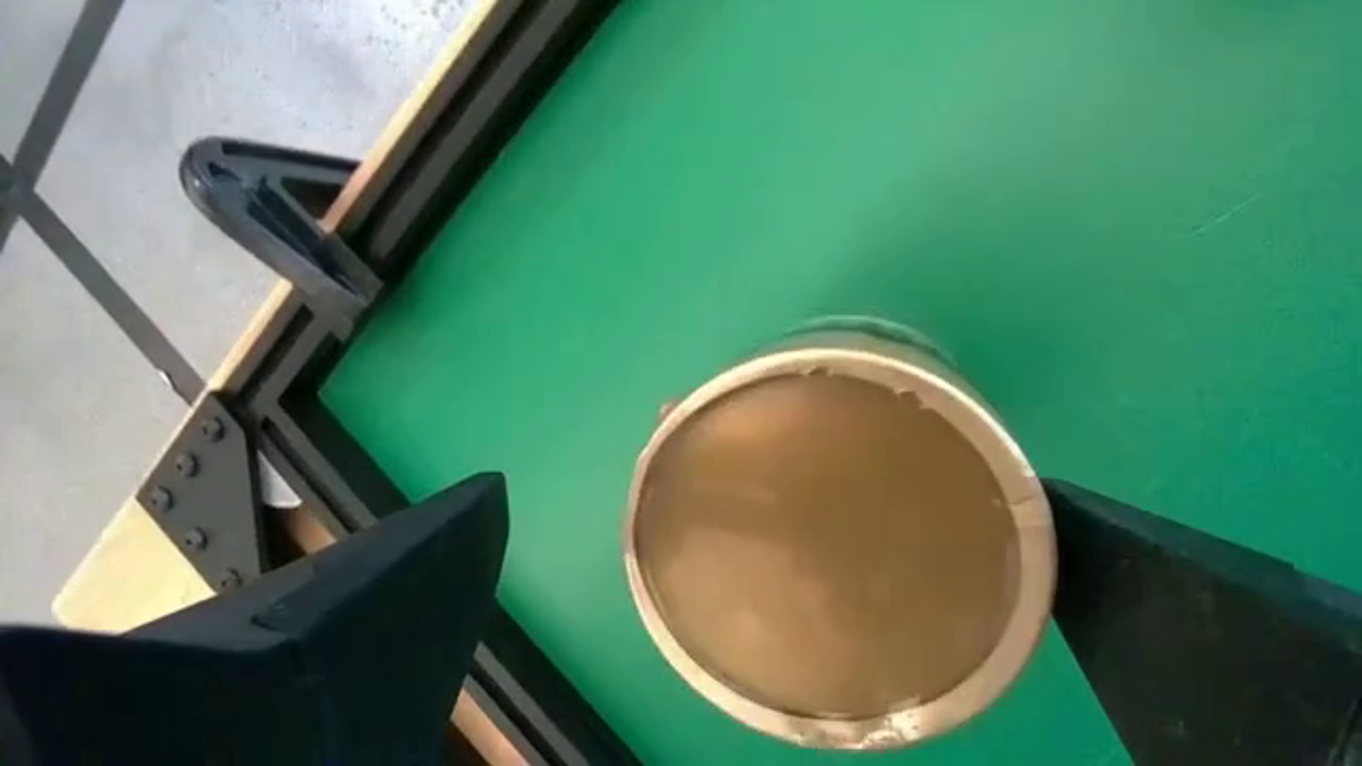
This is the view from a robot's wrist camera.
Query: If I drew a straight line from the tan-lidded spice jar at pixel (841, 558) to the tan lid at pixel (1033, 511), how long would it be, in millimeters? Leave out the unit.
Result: 25
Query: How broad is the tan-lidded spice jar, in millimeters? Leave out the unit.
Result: 56
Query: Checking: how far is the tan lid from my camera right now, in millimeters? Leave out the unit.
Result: 86
